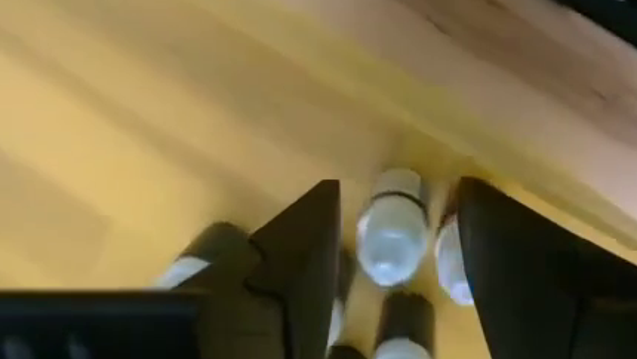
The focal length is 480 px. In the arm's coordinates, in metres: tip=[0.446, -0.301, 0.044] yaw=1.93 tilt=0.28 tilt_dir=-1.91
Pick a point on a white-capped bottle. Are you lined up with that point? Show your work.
White-capped bottle: at (391, 235)
Going straight down, the gripper lands at: (418, 165)
Gap right in the picture ≈ -0.003 m
Gap up in the picture ≈ -0.010 m
Picture right, in the arm's axes = (cos(yaw), sin(yaw)) = (cos(1.93), sin(1.93)) = (-0.352, 0.936)
Picture up, in the arm's axes = (-sin(yaw), cos(yaw)) = (-0.936, -0.352)
Move = gap right · picture right + gap up · picture up = -0.003 · (-0.352, 0.936) + (-0.010) · (-0.936, -0.352) = (0.010, 0.001) m
Goal = tip + move = (0.446, -0.301) + (0.010, 0.001) = (0.456, -0.300) m
Length of the move = √(0.010² + 0.001²) = 0.010 m
Lined up (within 0.02 m)? 0.010 < 0.02, so yes
